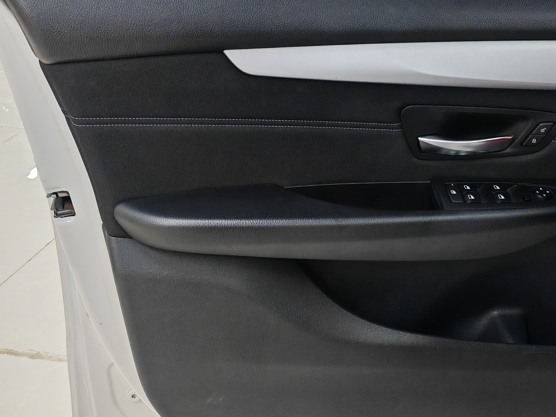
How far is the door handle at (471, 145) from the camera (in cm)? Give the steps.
Edge pixels: (418, 142), (511, 142)
Real span ≈ 11.2 cm
Span in pixels = 511 - 418 = 93 px
Focal length ≈ 820 px
Depth = focal length × real span / span in pixels = 820 × 11.2 / 93 = 98.8 cm
